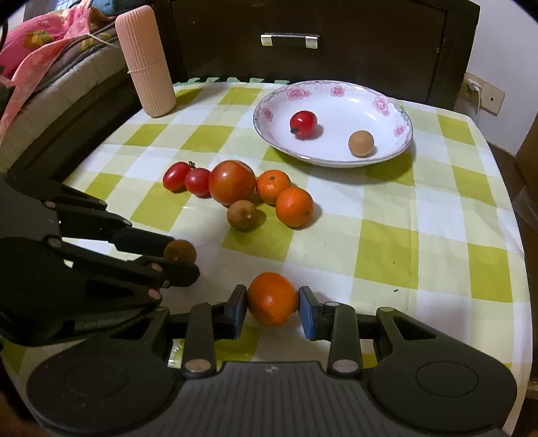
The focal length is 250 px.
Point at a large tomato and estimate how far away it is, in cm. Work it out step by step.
Pixel: (232, 181)
Edge pixels: (209, 190), (253, 172)
Span in pixels = √((253 − 209)² + (190 − 172)²) = 48 px
Physical span ≈ 4.3 cm
Depth = focal length × physical span ÷ span in pixels = 250 × 4.3 ÷ 48 = 22.4 cm
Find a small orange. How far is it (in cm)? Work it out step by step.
Pixel: (271, 296)
Edge pixels: (253, 280), (289, 317)
Span in pixels = √((289 − 253)² + (317 − 280)²) = 52 px
Physical span ≈ 2.9 cm
Depth = focal length × physical span ÷ span in pixels = 250 × 2.9 ÷ 52 = 13.9 cm
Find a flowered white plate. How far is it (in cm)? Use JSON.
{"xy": [344, 108], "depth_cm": 29.8}
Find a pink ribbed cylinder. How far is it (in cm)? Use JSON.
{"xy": [146, 38], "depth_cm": 23.3}
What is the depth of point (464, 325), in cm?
14.8
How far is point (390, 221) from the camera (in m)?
0.210
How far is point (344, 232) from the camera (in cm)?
20.9
